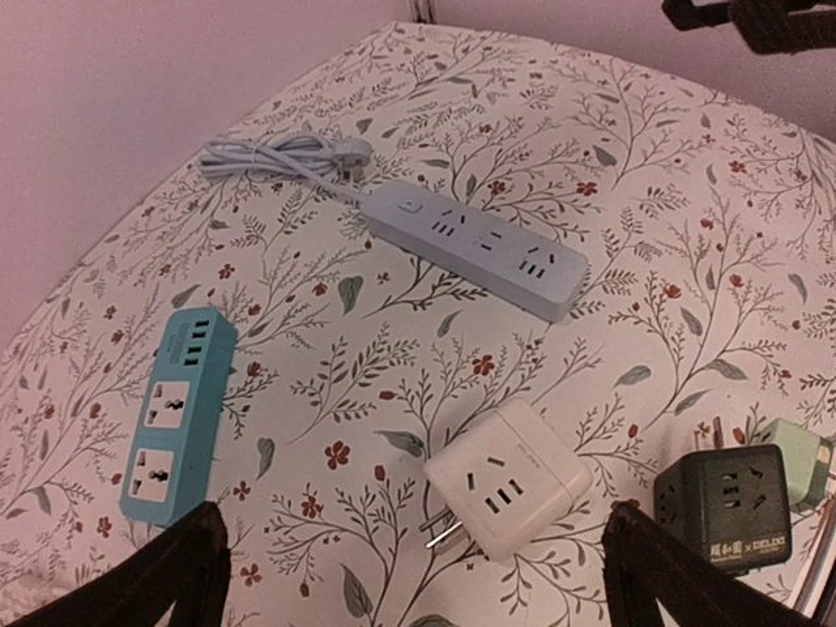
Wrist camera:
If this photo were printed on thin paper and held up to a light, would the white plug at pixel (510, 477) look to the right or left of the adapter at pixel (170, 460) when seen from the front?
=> right
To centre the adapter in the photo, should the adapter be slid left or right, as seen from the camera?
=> right
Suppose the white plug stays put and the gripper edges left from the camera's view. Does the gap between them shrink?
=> no
